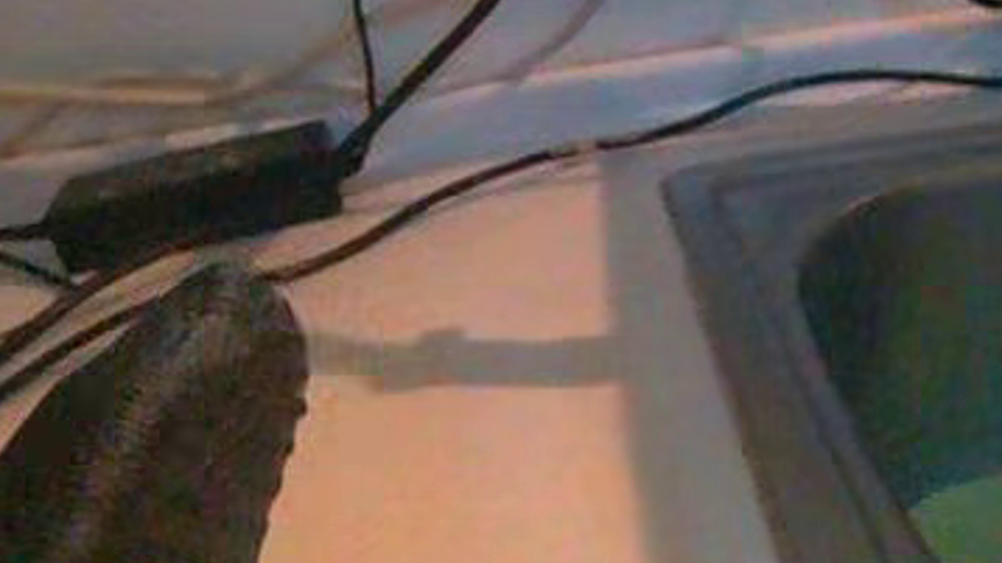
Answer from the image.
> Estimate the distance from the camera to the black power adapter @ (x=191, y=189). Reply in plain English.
The depth is 50.9 cm.
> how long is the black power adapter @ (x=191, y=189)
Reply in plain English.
14.5 cm, roughly.
